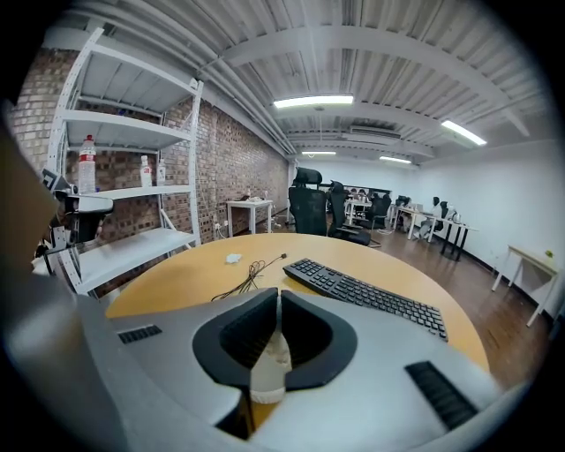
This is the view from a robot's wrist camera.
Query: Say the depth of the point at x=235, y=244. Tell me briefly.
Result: Roughly 2.0 feet.
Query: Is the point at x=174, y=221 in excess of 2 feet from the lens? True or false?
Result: True
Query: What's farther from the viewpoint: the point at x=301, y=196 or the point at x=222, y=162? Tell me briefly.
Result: The point at x=222, y=162 is farther.
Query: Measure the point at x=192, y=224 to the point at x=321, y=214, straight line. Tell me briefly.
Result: Straight line: 4.0 feet.
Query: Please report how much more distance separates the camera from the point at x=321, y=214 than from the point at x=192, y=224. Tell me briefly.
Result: by 1.0 feet
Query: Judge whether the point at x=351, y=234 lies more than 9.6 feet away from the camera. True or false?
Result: False
